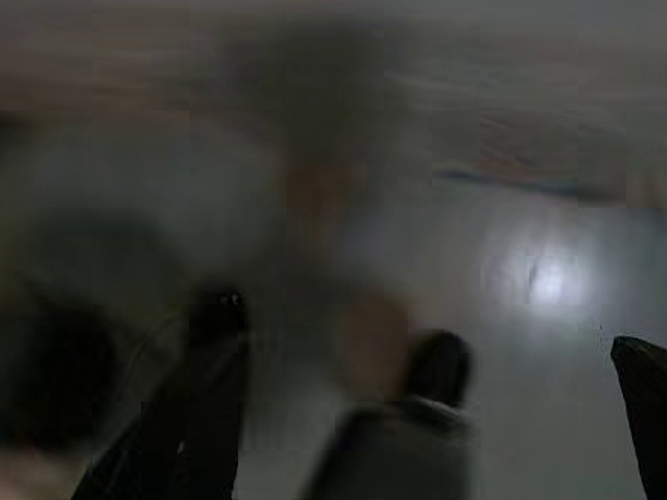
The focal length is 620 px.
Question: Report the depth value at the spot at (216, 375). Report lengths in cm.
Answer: Approx. 9.4 cm

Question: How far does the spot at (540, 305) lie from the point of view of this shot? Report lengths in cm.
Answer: Approx. 60.9 cm

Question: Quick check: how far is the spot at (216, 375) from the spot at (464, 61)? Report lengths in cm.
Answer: Approx. 19.7 cm

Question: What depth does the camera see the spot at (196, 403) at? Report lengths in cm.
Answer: Approx. 8.6 cm

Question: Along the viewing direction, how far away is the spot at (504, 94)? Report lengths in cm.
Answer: Approx. 27.6 cm

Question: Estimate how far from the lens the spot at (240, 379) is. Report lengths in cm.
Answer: Approx. 10.7 cm

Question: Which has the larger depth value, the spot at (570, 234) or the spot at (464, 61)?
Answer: The spot at (570, 234)

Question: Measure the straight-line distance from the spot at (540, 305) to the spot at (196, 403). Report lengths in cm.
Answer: Approx. 57.3 cm

